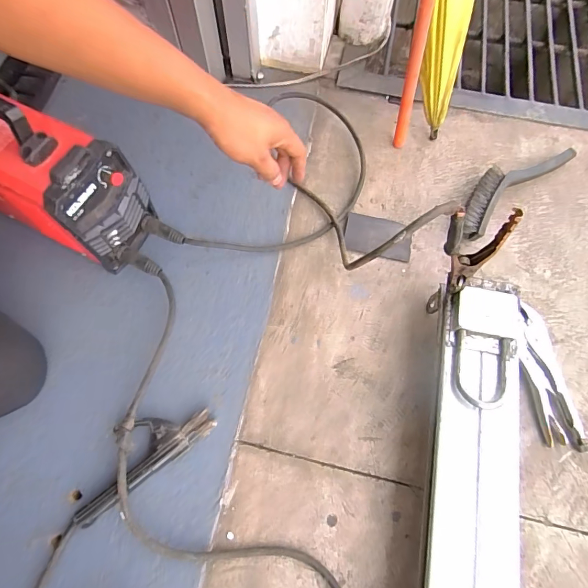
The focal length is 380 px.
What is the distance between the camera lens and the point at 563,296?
0.605 metres

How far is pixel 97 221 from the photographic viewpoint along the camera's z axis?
518 mm

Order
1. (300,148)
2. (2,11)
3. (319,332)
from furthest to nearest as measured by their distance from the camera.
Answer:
(319,332), (300,148), (2,11)

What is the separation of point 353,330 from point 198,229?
12.40 inches

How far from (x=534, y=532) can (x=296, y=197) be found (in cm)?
59.3

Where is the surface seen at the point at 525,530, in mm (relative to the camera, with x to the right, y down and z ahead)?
(298, 304, 489)

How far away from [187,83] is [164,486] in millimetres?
484

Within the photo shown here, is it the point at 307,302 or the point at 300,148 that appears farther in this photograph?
the point at 307,302

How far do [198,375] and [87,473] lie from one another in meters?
0.189

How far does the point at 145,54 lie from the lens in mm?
337

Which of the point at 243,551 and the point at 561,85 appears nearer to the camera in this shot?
the point at 243,551

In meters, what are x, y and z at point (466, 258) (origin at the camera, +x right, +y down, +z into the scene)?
(0.214, -0.044, 0.473)

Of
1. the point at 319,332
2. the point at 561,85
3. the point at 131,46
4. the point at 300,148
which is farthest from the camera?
the point at 561,85

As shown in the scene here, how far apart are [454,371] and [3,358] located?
1.777ft

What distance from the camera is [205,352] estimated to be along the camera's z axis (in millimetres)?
574

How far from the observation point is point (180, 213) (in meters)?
0.667

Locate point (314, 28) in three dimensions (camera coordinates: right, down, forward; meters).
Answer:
(0.038, -0.478, 0.689)

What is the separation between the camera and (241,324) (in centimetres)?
59.4

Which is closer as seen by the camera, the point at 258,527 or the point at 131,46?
the point at 131,46

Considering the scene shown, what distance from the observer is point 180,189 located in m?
0.679

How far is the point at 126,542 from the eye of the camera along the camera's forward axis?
0.481 m

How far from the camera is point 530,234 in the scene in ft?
2.105

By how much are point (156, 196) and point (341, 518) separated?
589 mm
